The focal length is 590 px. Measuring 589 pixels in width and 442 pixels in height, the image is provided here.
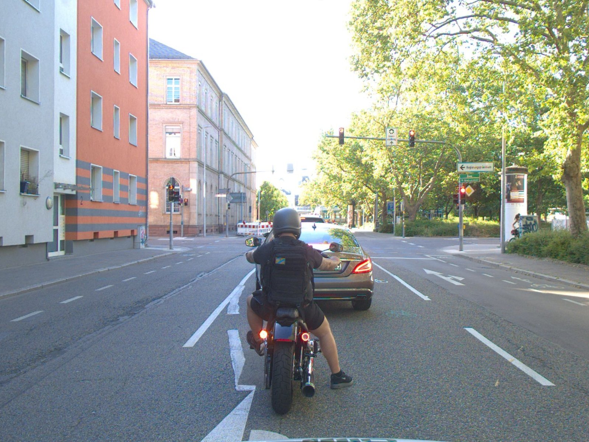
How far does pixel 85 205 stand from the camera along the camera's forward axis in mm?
22882

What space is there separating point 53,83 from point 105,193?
6050mm

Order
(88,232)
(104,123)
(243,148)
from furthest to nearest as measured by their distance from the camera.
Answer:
(243,148) → (104,123) → (88,232)

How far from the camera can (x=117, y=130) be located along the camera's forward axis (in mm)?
27014

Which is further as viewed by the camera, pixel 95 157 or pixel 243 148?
pixel 243 148

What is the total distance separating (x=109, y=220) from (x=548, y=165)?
58.2 feet

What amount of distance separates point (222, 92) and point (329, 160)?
68.2 ft

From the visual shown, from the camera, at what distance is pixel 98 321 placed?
9391 millimetres

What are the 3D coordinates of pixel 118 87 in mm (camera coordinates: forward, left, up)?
(26705, 7816, 5664)

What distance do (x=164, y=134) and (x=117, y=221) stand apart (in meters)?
23.1

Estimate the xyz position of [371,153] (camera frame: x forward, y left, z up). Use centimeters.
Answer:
(6025, -785, 652)

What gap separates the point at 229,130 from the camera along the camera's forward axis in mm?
66811

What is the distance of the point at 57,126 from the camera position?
809 inches

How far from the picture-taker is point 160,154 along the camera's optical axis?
48.6 metres

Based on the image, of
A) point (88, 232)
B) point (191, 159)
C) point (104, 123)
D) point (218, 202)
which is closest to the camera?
point (88, 232)

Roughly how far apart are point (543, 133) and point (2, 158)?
17232 millimetres

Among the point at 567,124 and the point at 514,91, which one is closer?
the point at 567,124

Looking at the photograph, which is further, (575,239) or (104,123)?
(104,123)

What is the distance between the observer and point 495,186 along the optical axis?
60.9 metres

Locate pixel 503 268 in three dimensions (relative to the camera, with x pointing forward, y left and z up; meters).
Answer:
(20.54, -7.32, -1.58)

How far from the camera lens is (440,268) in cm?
1920

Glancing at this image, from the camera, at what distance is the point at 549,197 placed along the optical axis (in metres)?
51.8

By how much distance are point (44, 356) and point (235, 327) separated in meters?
2.58
